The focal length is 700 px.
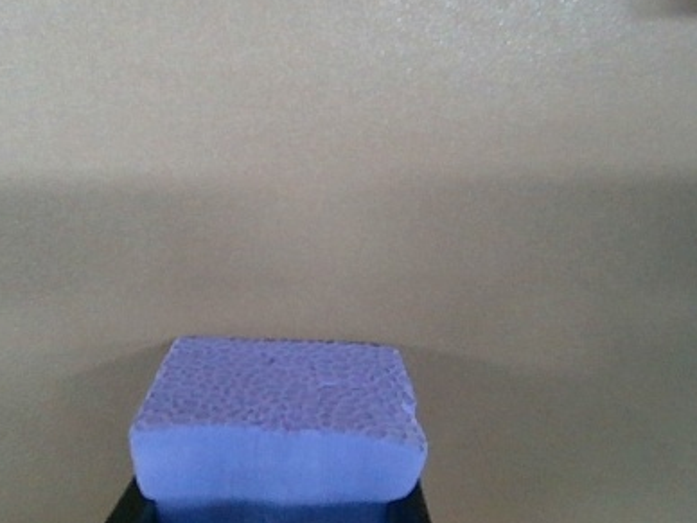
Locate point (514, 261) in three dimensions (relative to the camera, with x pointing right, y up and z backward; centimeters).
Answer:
(4.5, 0.0, -18.9)

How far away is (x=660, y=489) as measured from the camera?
21.1cm

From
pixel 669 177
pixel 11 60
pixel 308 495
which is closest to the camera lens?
pixel 308 495

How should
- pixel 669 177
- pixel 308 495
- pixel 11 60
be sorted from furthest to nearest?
pixel 669 177, pixel 11 60, pixel 308 495

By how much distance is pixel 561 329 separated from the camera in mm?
195

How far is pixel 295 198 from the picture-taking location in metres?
0.179

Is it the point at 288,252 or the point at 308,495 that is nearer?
the point at 308,495

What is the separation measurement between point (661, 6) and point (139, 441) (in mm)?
161

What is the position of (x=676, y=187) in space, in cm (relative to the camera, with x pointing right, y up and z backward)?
(8.8, 2.0, -19.0)

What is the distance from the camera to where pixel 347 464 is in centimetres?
13.0

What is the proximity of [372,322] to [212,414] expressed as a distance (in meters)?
0.066

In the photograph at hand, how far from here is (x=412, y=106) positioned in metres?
0.177

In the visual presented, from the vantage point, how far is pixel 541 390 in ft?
0.653

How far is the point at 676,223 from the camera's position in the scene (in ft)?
0.629

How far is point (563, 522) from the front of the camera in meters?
0.210

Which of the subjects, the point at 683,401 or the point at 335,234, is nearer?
the point at 335,234

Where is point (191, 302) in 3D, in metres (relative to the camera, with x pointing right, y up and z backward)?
(-0.042, -0.011, -0.183)

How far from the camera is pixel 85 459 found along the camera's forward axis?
19.0cm

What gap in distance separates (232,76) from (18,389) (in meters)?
0.101

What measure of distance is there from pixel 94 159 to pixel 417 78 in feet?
0.275

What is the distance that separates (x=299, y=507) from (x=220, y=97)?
0.099 m

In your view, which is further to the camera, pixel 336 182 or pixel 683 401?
pixel 683 401

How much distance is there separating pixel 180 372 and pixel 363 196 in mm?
64
